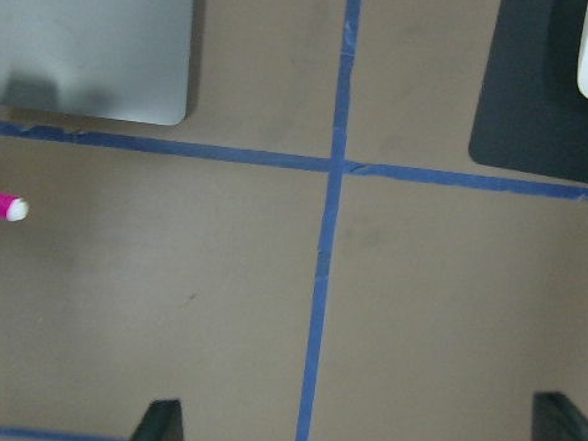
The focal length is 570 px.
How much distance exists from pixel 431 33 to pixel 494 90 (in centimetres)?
5.8

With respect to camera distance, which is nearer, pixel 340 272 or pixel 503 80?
pixel 503 80

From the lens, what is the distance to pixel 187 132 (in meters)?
0.40

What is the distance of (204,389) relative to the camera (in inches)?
17.59

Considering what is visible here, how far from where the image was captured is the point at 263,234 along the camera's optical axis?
416 mm

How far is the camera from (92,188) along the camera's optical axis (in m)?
0.41

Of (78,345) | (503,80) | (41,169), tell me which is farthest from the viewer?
(78,345)

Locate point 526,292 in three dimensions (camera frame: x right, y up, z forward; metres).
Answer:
(0.171, -0.053, 0.420)

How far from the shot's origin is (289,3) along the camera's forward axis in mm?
377

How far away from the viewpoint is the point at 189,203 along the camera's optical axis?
0.41 meters

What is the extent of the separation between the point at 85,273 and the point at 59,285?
0.02 metres

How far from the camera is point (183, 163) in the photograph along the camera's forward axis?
40.5cm

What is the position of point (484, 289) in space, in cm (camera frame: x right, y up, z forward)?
(14.0, -5.1, 42.0)

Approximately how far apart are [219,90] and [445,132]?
159mm

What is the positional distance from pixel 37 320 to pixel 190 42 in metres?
0.24

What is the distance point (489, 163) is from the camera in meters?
0.40

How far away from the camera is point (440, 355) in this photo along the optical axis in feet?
1.42

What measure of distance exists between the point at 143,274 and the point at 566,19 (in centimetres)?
34.4

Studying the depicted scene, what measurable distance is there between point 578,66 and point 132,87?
0.968ft

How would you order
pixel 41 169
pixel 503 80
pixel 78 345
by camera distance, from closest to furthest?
pixel 503 80, pixel 41 169, pixel 78 345

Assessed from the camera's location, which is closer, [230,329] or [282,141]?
[282,141]

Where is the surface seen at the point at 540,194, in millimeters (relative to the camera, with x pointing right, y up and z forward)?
(175, 18, 403)
